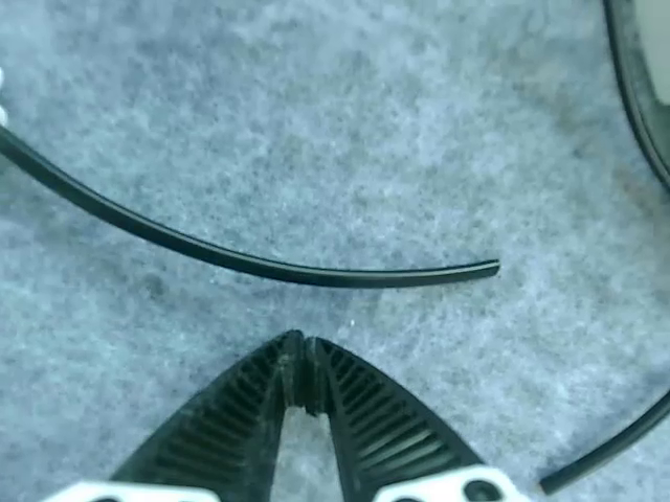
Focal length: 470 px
(1) Guess how far the spot at pixel (562, 91) is from the lens. Answer in centimeters. Reply in plain English.
Solution: From the viewpoint of this photo, the spot at pixel (562, 91) is 12.8cm away.
(2) What's the camera depth reading for the spot at pixel (26, 407)? Answer in centimeters. Reply in plain English.
Solution: Relative to the camera, the spot at pixel (26, 407) sits at a depth of 12.5cm.
(3) Give the depth of the spot at pixel (249, 25) relative to the camera. Answer in centimeters. Reply in plain English.
Solution: The spot at pixel (249, 25) lies at roughly 12.2cm from the camera.
